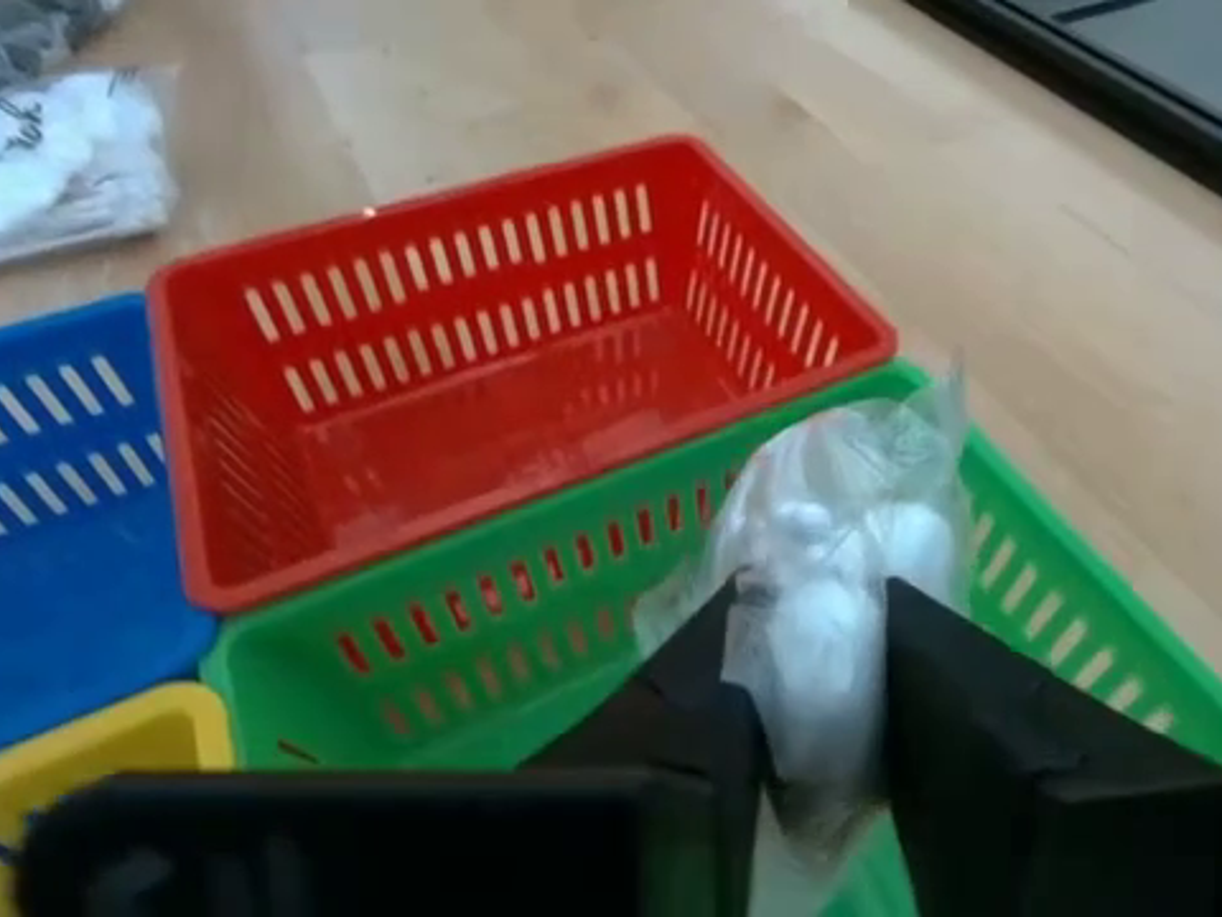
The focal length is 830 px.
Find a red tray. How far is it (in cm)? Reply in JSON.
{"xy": [428, 355], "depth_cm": 24.6}
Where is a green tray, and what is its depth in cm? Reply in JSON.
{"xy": [428, 663], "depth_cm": 17.2}
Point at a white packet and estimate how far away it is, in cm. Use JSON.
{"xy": [44, 177], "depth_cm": 28.9}
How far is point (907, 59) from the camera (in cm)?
40.3
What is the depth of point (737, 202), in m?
0.232
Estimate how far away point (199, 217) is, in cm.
31.4
